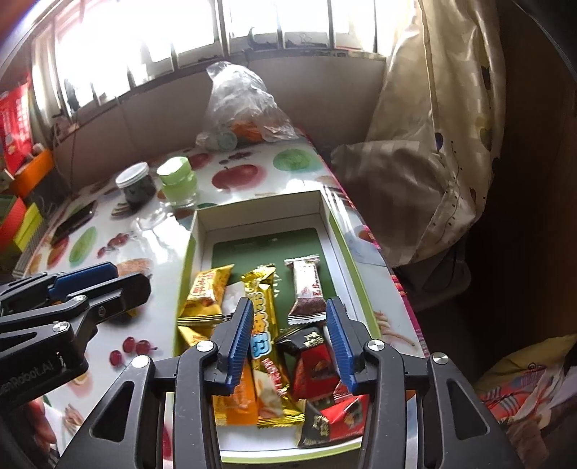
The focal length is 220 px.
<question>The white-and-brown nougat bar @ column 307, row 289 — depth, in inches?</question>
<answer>6.8 inches</answer>
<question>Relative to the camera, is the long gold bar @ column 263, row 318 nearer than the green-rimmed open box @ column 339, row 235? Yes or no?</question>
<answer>yes</answer>
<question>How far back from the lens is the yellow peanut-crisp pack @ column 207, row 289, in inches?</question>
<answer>6.7 inches</answer>
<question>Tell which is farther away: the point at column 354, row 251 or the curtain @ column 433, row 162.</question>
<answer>the curtain @ column 433, row 162</answer>
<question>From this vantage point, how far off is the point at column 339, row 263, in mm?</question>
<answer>212 millimeters</answer>
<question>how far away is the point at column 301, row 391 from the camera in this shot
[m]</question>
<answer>0.130 meters</answer>
